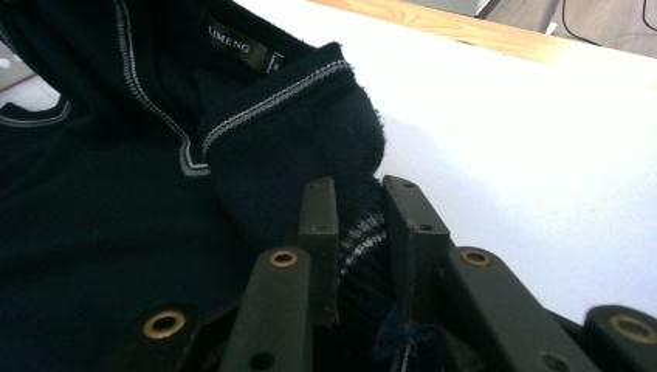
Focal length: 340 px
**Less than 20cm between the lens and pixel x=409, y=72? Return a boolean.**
False

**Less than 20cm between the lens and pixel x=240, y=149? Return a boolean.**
True

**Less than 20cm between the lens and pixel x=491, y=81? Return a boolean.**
False

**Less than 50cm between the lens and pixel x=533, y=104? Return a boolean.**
True

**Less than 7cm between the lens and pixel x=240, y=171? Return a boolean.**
False

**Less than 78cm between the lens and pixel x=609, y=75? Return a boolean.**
True

